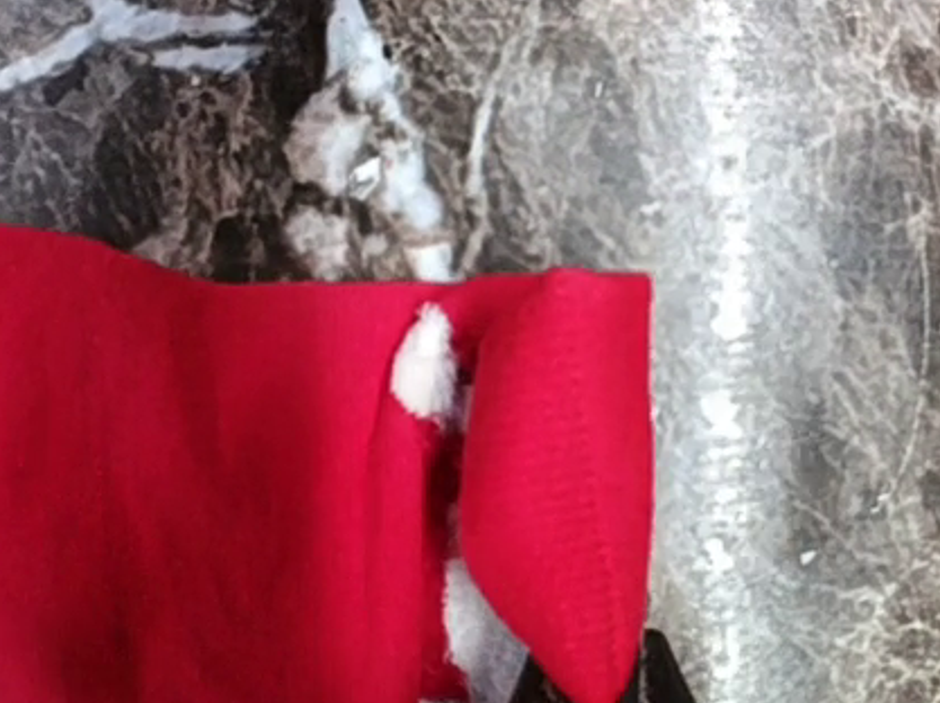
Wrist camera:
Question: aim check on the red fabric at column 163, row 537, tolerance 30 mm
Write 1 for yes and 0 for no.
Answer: 0

